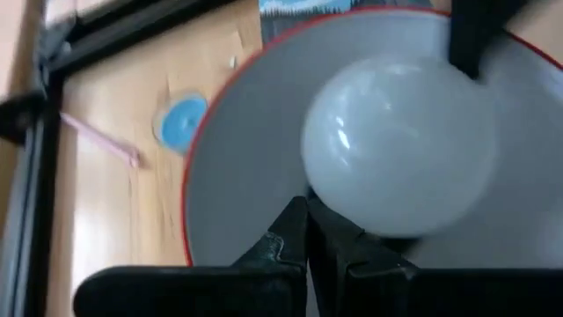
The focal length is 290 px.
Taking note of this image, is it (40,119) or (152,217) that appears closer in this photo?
(152,217)

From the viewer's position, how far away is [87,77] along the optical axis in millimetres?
311

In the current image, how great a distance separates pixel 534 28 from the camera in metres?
0.209

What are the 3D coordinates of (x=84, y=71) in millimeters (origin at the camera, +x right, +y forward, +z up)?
(-222, 314, 99)

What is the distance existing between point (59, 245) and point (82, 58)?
0.650ft

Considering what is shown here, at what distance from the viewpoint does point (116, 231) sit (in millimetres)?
240

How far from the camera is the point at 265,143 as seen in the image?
0.498ft

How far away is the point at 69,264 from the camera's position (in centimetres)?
24.2

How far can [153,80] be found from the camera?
28.5 centimetres

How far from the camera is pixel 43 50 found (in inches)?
12.41

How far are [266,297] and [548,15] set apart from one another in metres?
0.293

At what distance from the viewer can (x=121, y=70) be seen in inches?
11.85

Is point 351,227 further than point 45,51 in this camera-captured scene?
No

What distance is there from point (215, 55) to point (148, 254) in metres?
0.188

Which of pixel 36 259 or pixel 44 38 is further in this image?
pixel 44 38

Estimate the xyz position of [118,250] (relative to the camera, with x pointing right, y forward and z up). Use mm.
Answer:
(-137, 234, -74)

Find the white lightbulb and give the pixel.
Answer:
(400,144)

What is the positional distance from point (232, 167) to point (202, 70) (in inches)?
6.44
